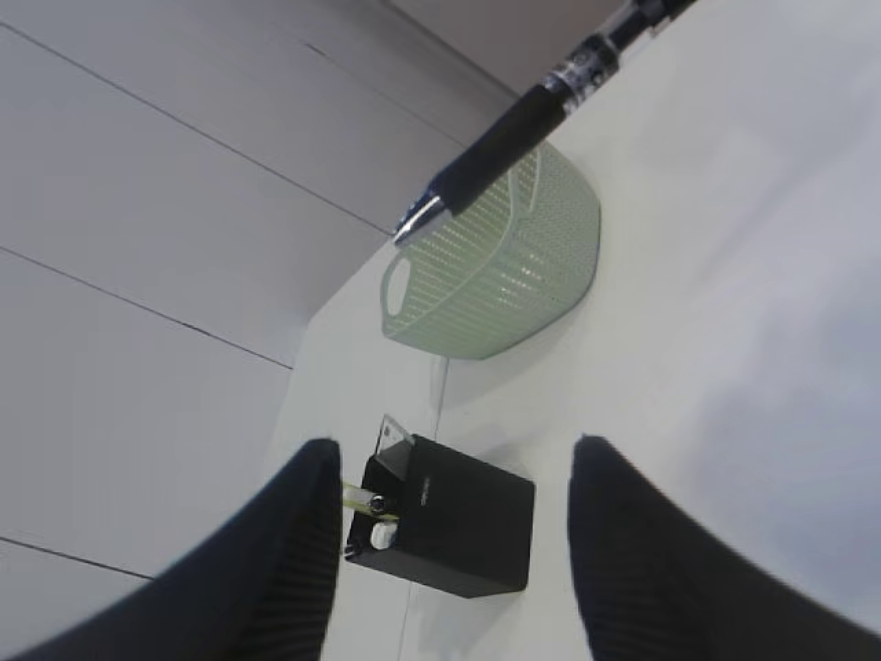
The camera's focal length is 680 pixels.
Relative to the sage-green woven-pattern plastic basket at pixel (510, 265), is the gripper on the right? Yes or no? No
Is the gripper's fingertip position past the pen holder at pixel (463, 537) after moving 20 centimetres forward? Yes or no? No
If you start at the sage-green woven-pattern plastic basket at pixel (510, 265) and move toward the pen holder at pixel (463, 537) in the picture, do you go down or up? Down
